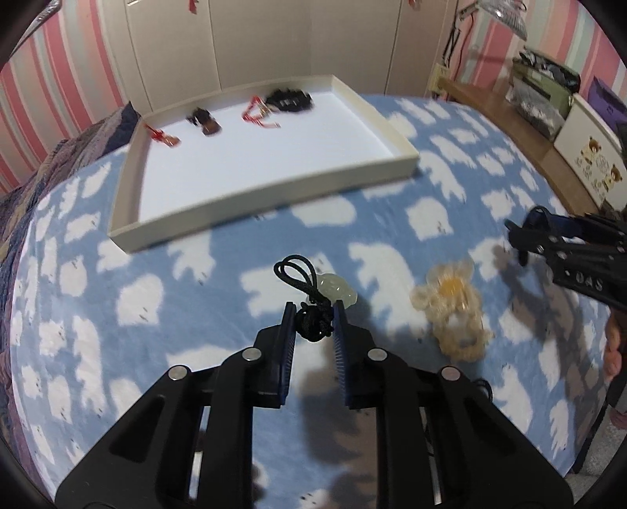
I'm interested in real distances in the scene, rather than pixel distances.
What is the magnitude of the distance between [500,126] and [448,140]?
0.313 metres

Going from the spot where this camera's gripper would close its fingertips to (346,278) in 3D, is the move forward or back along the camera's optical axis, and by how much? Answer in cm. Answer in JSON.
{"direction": "forward", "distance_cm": 6.6}

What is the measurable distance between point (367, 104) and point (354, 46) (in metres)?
0.864

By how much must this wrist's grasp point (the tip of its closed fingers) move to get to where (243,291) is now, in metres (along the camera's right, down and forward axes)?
(-0.055, -0.002, 0.056)

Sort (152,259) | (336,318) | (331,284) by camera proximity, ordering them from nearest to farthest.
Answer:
(336,318)
(331,284)
(152,259)

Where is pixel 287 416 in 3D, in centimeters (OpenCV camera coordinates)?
(-1.8, 11.7, 14.1)

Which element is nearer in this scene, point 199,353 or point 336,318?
point 336,318

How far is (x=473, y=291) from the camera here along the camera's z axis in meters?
0.161

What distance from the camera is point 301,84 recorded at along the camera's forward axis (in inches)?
13.09

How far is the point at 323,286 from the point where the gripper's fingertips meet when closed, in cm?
2.1

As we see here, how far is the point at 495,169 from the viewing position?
291mm

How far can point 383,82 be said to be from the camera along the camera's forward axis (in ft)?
3.201

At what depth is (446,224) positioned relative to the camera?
23.2 cm

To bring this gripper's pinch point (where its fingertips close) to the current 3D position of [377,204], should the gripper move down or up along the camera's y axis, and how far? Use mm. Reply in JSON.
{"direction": "up", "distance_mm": 81}

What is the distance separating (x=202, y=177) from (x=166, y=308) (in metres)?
0.149

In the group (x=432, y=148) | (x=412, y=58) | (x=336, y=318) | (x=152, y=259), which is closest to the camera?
(x=336, y=318)

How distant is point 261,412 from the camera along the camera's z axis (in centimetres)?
14.1

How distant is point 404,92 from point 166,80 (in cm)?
116.5

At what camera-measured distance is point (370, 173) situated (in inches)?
9.11

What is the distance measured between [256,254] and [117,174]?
0.842 ft

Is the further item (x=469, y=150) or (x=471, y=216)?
(x=469, y=150)

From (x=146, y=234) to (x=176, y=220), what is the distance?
0.035 metres

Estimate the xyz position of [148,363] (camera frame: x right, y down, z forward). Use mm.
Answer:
(-134, 92, 147)

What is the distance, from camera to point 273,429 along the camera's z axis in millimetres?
135

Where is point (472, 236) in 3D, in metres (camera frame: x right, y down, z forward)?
(0.176, -0.015, 0.227)

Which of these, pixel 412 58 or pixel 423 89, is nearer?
pixel 412 58

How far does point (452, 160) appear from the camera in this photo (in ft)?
0.941
